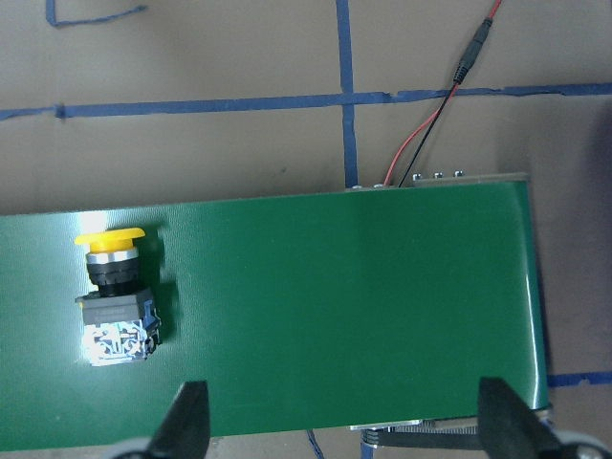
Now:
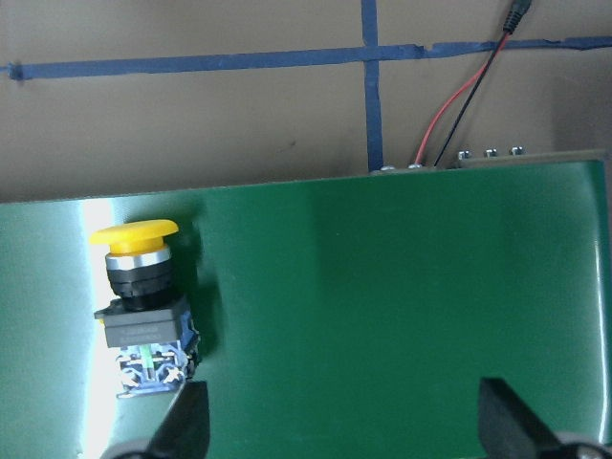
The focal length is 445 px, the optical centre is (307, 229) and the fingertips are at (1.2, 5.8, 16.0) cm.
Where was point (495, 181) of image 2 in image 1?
[441, 197]
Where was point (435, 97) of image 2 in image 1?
[400, 132]
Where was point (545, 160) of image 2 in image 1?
[481, 180]
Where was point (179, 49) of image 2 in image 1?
[193, 95]
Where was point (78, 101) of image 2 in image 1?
[109, 135]
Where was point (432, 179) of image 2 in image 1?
[389, 195]
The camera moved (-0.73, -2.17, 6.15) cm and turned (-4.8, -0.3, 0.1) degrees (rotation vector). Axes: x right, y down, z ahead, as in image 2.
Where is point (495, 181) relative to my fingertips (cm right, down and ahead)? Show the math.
Same point in image 1: (441, 197)
Lens distortion: small
Without the rotation = (441, 197) rotated by (4.8, 0.3, -0.1) degrees = (445, 159)
Disparity in x = 445 − 495 = -50 px
Pixels from centre = 445 − 307 = 138 px
Depth = (focal length × move right − pixels from centre × move ahead) / disparity = (445 × (-0.73) − 138 × 6.15) / (-50) = (-324.85 − 848.7) / (-50) = -1173.55 / (-50) = 23.5 cm
Right of the camera = (x − centre x) × depth / focal length = (495 − 307) × 23.5 / 445 = 9.9 cm
Down from the camera = (y − centre y) × depth / focal length = (181 − 229) × 23.5 / 445 = -2.5 cm
Offset = (right, down, depth) − fingertips = (9.9, -2.5, 23.5) − (1.2, 5.8, 16.0) = (8.7, -8.3, 7.5) cm
Would closing now pinch that exact spot? no
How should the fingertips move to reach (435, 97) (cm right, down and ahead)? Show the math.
Same point in image 1: (400, 132)
Lens distortion: small
Without the rotation = (400, 132) rotated by (4.8, 0.3, -0.1) degrees = (404, 92)
Disparity in x = 404 − 435 = -31 px
Pixels from centre = 404 − 307 = 97 px
Depth = (focal length × move right − pixels from centre × move ahead) / disparity = (445 × (-0.73) − 97 × 6.15) / (-31) = (-324.85 − 596.55) / (-31) = -921.4 / (-31) = 29.7 cm
Right of the camera = (x − centre x) × depth / focal length = (435 − 307) × 29.7 / 445 = 8.5 cm
Down from the camera = (y − centre y) × depth / focal length = (97 − 229) × 29.7 / 445 = -8.8 cm
Offset = (right, down, depth) − fingertips = (8.5, -8.8, 29.7) − (1.2, 5.8, 16.0) = (7.3, -14.6, 13.7) cm
Would closing now pinch that exact spot? no
